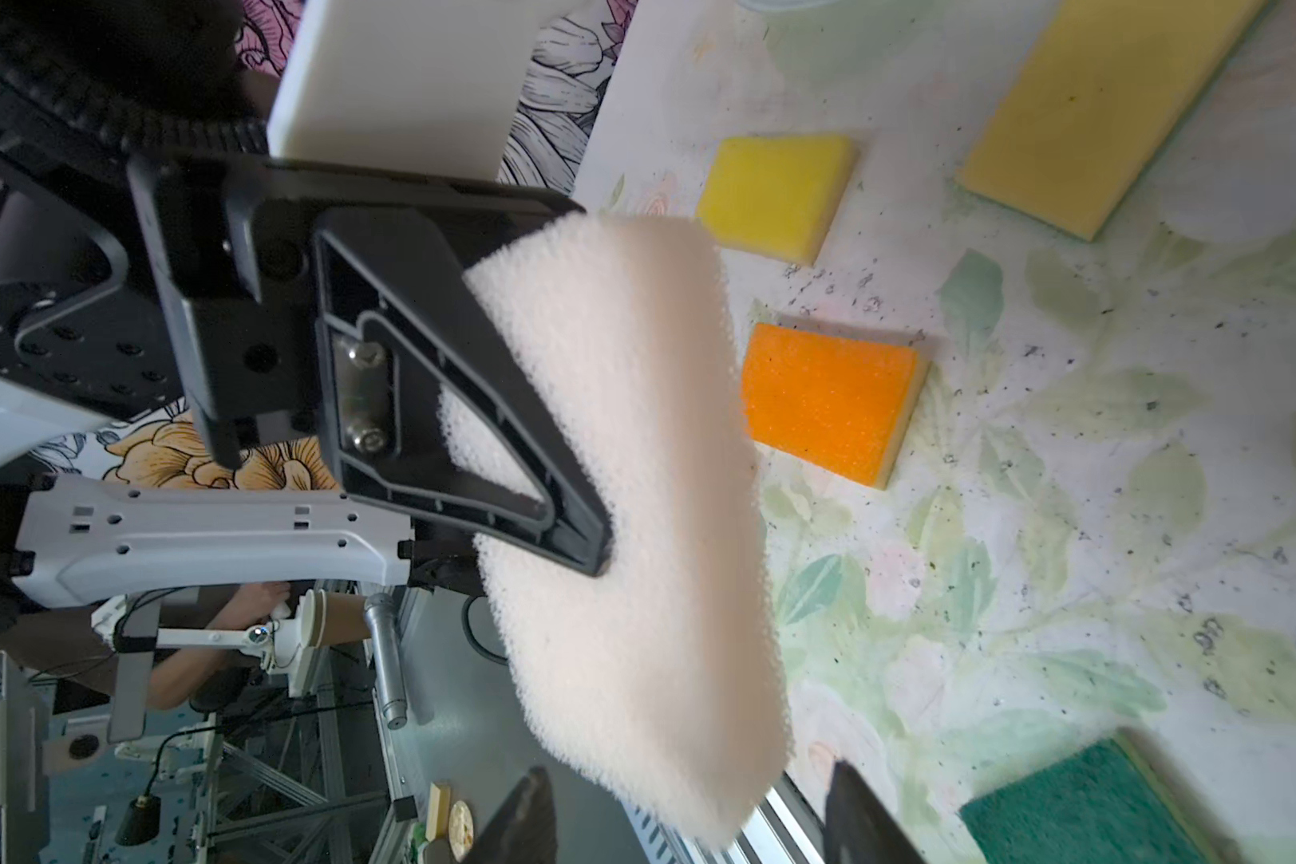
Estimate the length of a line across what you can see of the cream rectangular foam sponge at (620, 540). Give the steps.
Actual size ≈ 11.1 cm
Opposite edges: (580, 214), (654, 813)
Size in pixels = √((654 - 580)² + (813 - 214)²) = 604 px
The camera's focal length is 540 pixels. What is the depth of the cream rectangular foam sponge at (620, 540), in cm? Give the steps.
Distance = focal length × actual size / size in pixels = 540 × 11.1 / 604 = 9.9 cm
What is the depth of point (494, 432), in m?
0.104
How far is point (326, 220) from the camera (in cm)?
9.9
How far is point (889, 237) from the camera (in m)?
0.310
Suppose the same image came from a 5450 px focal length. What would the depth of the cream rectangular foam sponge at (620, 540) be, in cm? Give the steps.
Distance = focal length × actual size / size in pixels = 5450 × 11.1 / 604 = 100.2 cm
